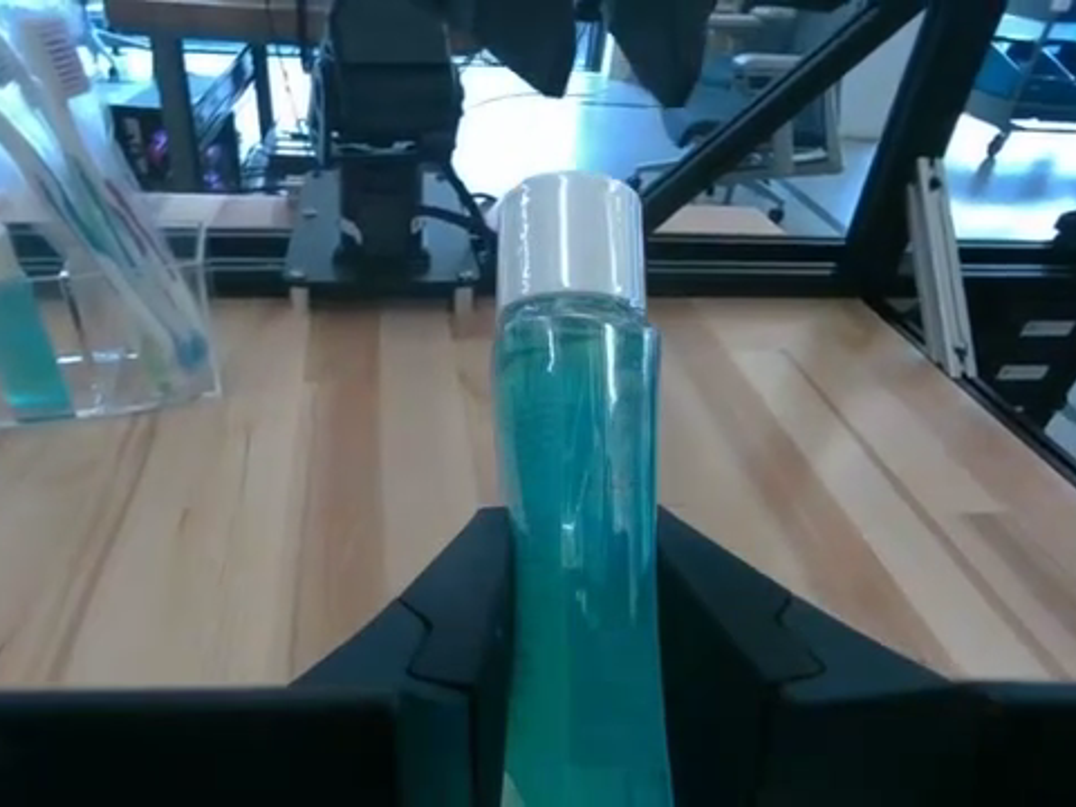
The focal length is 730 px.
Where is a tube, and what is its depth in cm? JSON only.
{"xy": [570, 559], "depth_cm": 9.0}
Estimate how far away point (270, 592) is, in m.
0.287
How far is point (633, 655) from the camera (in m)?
0.087
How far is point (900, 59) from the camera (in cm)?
47.4
